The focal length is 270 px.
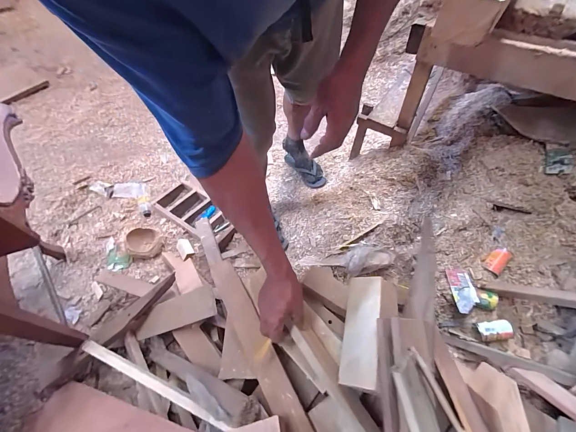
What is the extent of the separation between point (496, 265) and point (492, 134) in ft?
1.656

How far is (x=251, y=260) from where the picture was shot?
3.331 feet

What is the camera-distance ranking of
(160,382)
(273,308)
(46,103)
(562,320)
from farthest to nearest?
(46,103)
(562,320)
(160,382)
(273,308)

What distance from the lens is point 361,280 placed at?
600 millimetres

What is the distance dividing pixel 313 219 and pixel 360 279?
1.351ft

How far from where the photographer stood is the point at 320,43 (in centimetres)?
68.8

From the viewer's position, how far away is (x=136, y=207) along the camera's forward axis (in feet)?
3.904

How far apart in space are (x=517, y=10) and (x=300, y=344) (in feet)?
3.115

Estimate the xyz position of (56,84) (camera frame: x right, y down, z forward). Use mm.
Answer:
(-1311, -747, 1515)

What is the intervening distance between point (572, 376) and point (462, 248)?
1.250ft

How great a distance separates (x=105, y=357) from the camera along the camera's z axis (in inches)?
25.91

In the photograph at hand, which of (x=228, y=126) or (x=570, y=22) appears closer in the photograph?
(x=228, y=126)

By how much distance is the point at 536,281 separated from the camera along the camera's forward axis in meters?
0.838

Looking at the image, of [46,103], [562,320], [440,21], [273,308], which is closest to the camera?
[273,308]

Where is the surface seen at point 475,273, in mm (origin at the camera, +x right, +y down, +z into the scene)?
(605, 184, 863)

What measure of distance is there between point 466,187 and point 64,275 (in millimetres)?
1511

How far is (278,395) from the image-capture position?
550 millimetres

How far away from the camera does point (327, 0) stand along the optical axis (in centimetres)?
61.9

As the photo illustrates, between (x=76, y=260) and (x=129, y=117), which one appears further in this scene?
(x=129, y=117)

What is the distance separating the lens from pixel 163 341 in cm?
83.3

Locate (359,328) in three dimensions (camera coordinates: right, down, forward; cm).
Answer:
(14.3, 22.4, 53.2)

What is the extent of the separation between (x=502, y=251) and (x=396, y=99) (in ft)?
2.317
